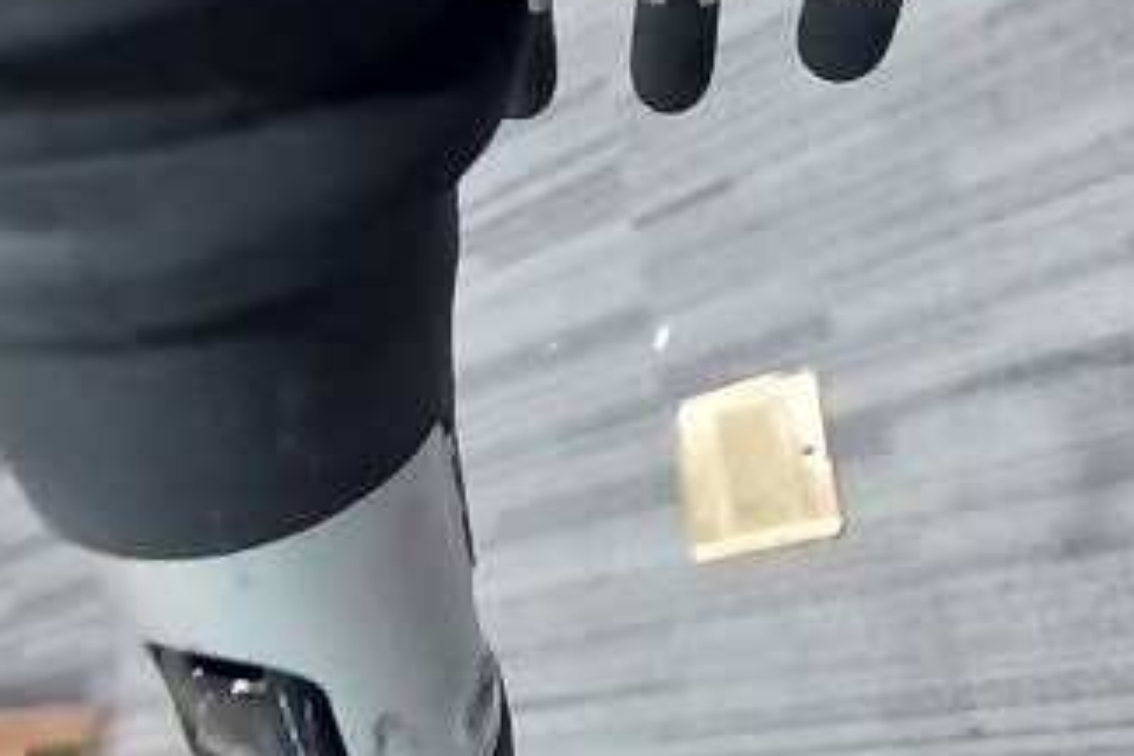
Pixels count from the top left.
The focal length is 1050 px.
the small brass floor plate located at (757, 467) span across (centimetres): 11.3
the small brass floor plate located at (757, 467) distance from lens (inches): 28.5
